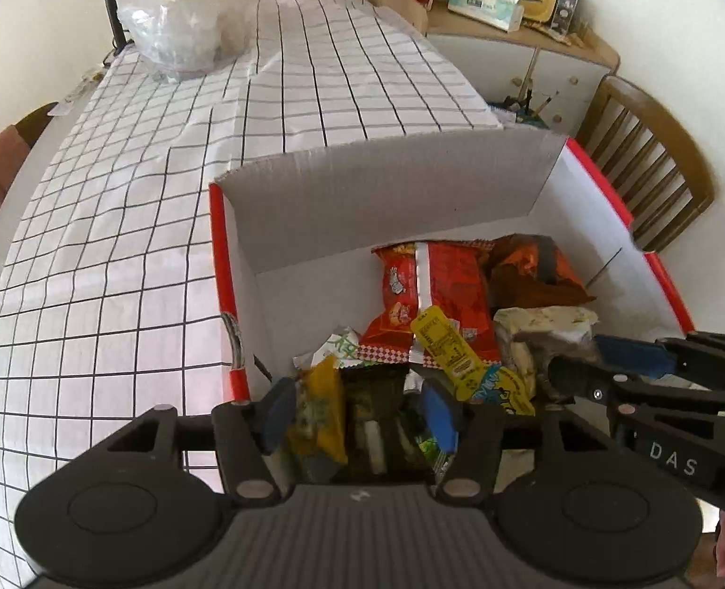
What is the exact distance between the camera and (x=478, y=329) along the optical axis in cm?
24.3

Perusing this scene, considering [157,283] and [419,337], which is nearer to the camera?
[419,337]

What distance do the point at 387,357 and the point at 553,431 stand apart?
164 millimetres

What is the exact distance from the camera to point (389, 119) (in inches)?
15.79

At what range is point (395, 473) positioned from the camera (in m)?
0.17

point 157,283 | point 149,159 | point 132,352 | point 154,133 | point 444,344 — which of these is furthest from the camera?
point 154,133

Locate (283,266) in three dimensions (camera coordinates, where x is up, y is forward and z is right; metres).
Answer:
(0.024, 0.288, -0.065)

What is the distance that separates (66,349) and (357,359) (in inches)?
10.91

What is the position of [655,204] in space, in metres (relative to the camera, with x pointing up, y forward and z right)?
(0.228, 0.627, 0.725)

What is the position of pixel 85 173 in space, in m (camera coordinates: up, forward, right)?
(0.170, 0.355, -0.382)

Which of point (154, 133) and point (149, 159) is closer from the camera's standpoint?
point (149, 159)

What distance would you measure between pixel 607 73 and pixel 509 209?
815 mm

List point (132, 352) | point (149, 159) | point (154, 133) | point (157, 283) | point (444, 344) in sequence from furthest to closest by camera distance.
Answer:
point (154, 133), point (149, 159), point (157, 283), point (132, 352), point (444, 344)

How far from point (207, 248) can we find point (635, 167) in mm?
980

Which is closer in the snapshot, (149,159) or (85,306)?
(85,306)

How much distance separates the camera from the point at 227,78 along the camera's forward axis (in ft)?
1.50

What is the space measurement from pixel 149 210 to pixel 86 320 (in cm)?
13.6

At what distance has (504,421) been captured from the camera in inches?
3.42

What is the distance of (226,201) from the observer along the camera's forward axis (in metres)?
0.20

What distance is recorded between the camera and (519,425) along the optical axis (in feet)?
0.28

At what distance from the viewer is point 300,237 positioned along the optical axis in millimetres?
264

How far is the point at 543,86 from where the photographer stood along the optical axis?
68.3 centimetres

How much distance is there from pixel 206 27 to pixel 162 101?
142 millimetres
